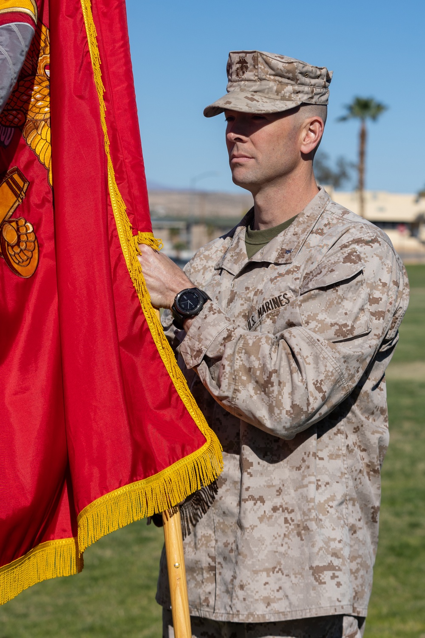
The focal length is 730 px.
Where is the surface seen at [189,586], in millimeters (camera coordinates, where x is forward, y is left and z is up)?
(2531, 79, -929)

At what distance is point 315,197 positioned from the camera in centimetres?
266

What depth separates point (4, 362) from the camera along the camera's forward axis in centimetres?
226

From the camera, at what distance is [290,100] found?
254 cm

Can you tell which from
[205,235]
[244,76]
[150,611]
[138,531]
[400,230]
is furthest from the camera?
[205,235]

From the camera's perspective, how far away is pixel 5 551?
7.20ft

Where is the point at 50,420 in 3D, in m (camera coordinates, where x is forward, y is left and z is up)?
(2.29, 0.51, -0.32)

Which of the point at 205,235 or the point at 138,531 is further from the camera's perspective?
the point at 205,235

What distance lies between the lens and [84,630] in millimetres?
4270

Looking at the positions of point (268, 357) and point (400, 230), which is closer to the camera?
point (268, 357)

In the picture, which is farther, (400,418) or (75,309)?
(400,418)

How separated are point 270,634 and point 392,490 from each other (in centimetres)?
445

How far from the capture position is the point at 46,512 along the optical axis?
2.30 m

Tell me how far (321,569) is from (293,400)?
0.58 metres

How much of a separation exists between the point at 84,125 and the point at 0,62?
321mm

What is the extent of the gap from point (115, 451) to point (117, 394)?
178 millimetres

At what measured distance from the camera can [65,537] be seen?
92.7 inches

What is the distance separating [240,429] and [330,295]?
1.86 ft

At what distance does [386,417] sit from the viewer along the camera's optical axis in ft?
8.69

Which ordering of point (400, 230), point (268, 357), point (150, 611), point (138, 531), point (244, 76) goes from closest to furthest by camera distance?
point (268, 357) < point (244, 76) < point (150, 611) < point (138, 531) < point (400, 230)

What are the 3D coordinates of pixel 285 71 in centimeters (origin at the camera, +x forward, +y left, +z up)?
(256, -26, 87)

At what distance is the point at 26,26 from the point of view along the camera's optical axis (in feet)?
7.16

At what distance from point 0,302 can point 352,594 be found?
4.75 ft
